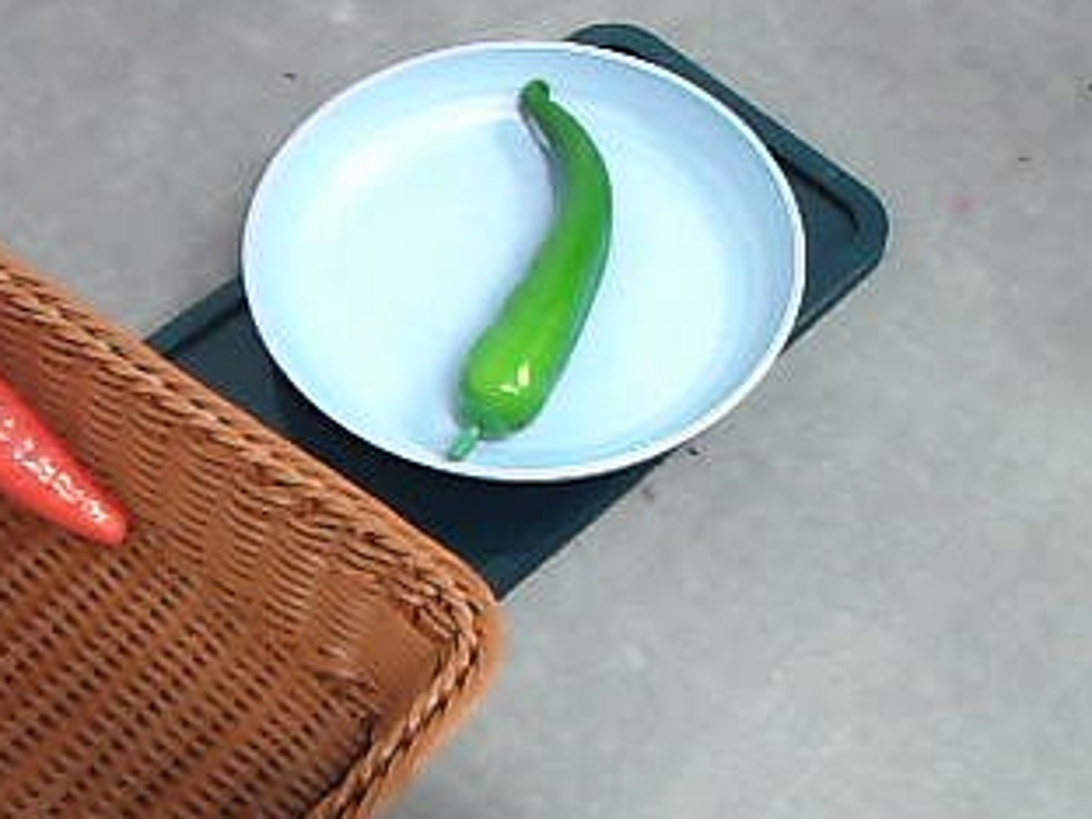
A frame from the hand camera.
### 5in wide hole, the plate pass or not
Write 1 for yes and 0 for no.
0

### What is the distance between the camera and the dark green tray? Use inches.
21.3

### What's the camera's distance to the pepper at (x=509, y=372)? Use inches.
21.3

